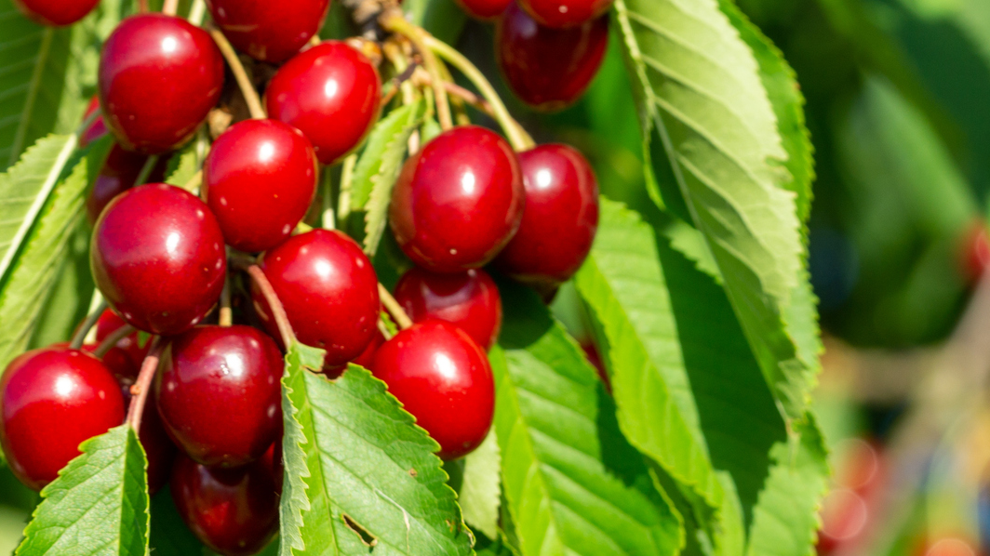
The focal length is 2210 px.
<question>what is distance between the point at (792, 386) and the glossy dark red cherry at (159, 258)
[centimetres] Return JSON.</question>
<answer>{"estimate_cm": 10.3}</answer>
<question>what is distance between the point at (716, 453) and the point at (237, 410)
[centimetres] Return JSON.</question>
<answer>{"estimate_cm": 8.7}</answer>
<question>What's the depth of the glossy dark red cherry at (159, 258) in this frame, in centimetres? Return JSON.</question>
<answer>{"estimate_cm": 30.9}</answer>
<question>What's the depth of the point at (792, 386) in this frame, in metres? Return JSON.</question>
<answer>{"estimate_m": 0.340}</answer>
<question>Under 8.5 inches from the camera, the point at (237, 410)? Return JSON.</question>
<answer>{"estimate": false}</answer>
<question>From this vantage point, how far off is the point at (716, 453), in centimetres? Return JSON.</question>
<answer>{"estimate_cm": 34.9}</answer>
